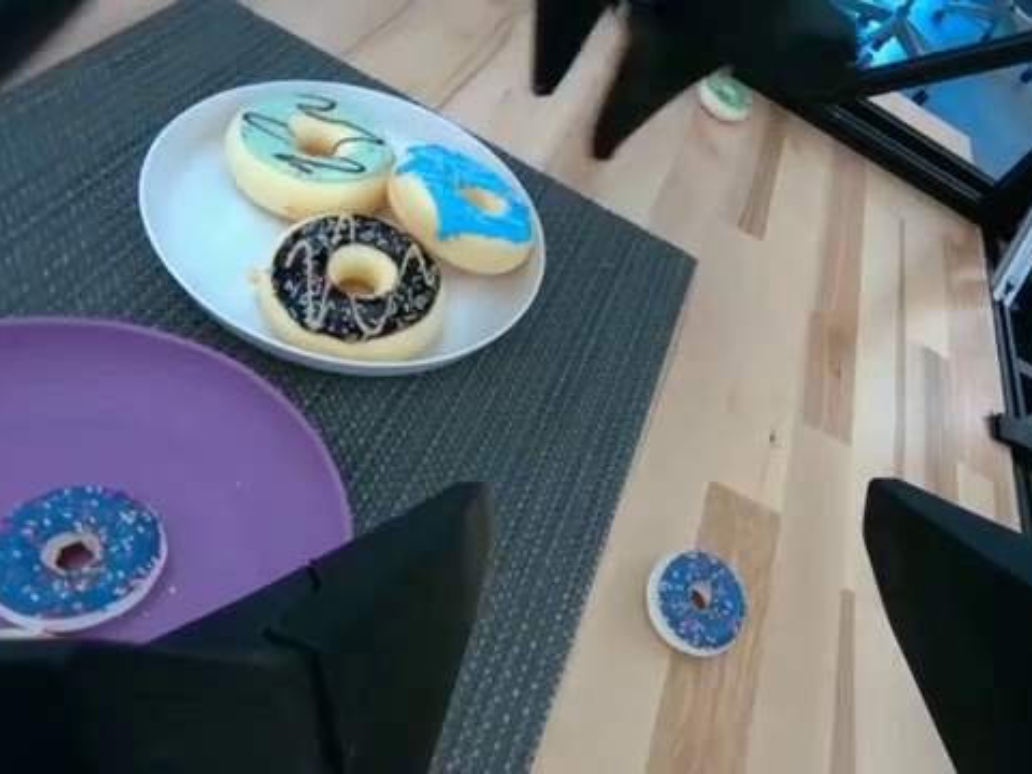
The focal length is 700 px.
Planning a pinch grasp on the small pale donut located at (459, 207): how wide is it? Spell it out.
eight centimetres
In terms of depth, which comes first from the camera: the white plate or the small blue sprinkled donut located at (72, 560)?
the small blue sprinkled donut
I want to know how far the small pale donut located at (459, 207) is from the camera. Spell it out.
thirty-five centimetres
